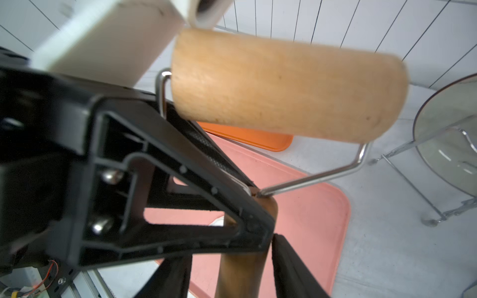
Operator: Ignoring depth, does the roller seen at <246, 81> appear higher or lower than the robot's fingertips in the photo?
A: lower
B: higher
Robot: B: higher
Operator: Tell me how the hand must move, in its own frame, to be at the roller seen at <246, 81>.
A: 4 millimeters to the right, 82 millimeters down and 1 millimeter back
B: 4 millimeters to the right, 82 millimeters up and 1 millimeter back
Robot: B: 4 millimeters to the right, 82 millimeters up and 1 millimeter back
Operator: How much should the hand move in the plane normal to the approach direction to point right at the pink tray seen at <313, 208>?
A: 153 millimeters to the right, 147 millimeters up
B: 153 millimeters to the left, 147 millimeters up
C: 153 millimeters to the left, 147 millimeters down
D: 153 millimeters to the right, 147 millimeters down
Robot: D: 153 millimeters to the right, 147 millimeters down
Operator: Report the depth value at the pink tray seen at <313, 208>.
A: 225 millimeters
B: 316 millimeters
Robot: B: 316 millimeters
